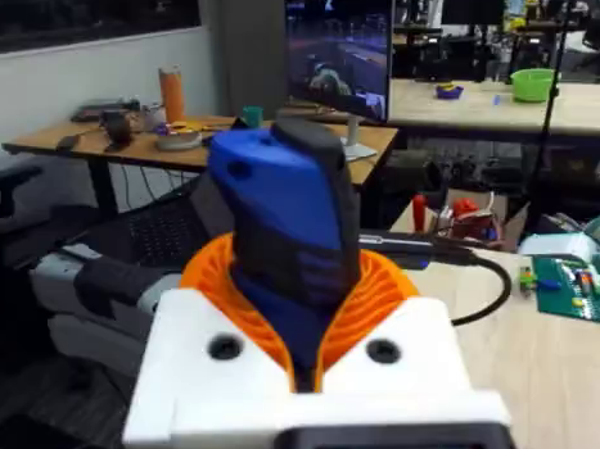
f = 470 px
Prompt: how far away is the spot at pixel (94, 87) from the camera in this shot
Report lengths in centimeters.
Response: 249.0

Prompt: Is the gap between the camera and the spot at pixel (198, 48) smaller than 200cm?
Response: No.

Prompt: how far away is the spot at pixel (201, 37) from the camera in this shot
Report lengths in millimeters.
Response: 3262

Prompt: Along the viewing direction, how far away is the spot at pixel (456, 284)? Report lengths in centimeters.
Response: 73.9

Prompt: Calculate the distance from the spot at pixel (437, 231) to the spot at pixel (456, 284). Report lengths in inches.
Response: 12.5

